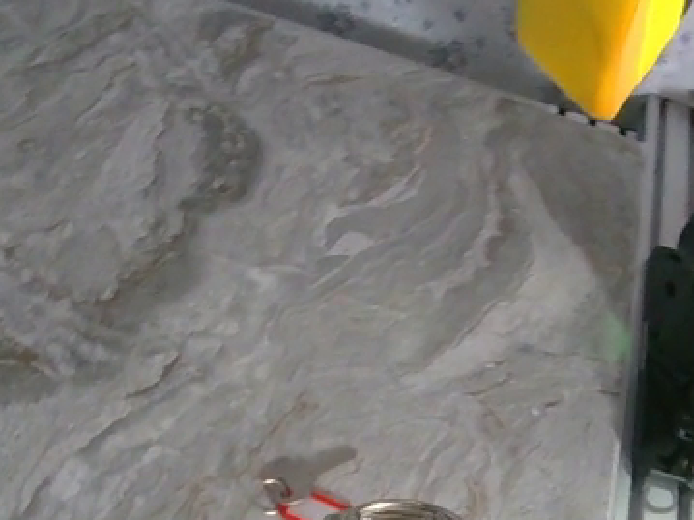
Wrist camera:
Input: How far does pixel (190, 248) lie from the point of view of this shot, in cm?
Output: About 51.1 centimeters
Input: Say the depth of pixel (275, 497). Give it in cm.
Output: About 40.0 centimeters
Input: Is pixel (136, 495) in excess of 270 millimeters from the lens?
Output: Yep
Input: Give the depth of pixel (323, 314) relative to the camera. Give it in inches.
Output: About 19.2 inches
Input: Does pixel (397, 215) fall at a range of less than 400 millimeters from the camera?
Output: Nope
